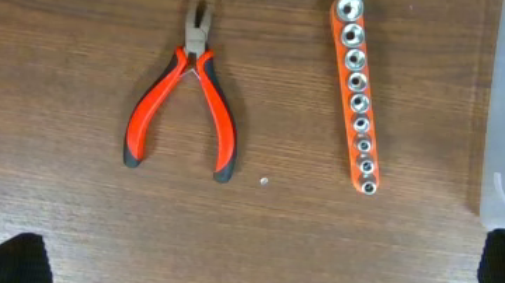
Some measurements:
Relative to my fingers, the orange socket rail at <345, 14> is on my right.
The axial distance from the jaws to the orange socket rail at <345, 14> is 7.4 in.
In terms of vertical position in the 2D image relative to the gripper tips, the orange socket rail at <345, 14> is further up.
